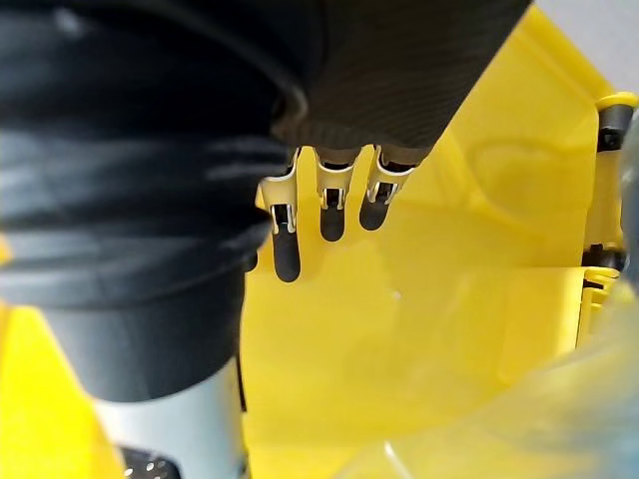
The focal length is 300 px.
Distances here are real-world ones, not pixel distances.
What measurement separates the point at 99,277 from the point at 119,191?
15 mm

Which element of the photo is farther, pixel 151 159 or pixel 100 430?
pixel 100 430

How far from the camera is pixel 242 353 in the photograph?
176mm

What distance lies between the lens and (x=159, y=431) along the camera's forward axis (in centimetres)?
6.3

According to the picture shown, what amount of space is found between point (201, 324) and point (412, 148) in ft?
0.25

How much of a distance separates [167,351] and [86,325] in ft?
0.05

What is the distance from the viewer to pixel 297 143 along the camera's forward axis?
7.7 centimetres

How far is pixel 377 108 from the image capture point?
67mm

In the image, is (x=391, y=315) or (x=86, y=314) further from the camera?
(x=391, y=315)

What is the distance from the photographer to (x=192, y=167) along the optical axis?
0.05 meters

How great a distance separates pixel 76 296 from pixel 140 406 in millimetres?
27

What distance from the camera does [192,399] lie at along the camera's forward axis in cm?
6.4

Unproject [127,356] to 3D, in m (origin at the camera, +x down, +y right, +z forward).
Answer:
(0.019, -0.034, 0.055)

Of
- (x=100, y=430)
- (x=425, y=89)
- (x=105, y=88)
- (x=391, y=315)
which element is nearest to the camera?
(x=105, y=88)

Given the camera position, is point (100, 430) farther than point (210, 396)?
Yes

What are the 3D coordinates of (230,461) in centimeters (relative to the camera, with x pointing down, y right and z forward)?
(5.3, -2.0, 7.6)

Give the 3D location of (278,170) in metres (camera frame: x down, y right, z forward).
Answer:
(-0.017, -0.007, 0.062)

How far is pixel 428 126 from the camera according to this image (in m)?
0.08

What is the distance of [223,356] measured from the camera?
2.64 inches

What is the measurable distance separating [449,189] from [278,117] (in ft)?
0.71

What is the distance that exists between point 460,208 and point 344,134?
0.642 ft

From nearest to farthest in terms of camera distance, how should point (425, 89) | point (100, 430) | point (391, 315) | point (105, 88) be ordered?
1. point (105, 88)
2. point (425, 89)
3. point (100, 430)
4. point (391, 315)

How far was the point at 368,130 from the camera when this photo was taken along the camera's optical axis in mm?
76
